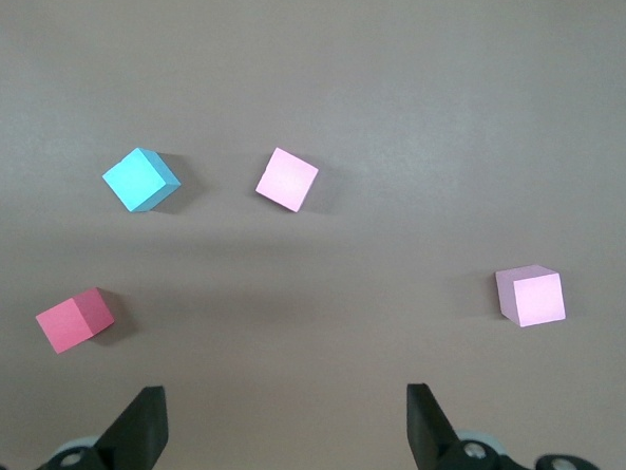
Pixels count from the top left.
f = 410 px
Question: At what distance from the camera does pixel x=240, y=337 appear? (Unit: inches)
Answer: About 23.6 inches

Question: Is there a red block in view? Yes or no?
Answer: Yes

